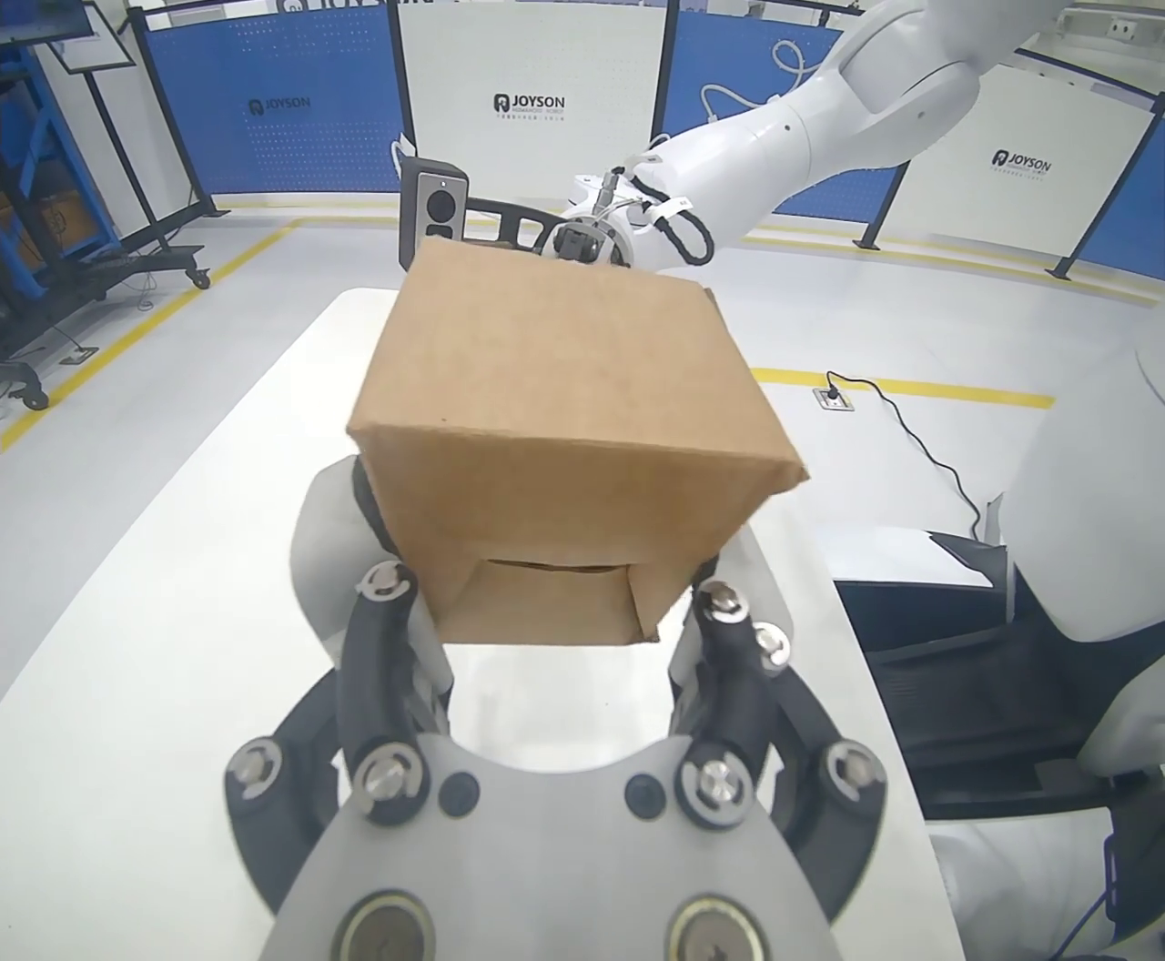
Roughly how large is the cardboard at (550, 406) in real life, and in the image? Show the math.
Actual size ~ 11.1 cm
Opposite edges: (472, 244), (656, 623)
Size in pixels = sqrt((656 - 472)**2 + (623 - 244)**2) = 421 px
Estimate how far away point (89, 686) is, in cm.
26.0
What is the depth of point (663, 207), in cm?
29.3
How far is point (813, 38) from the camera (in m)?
2.049
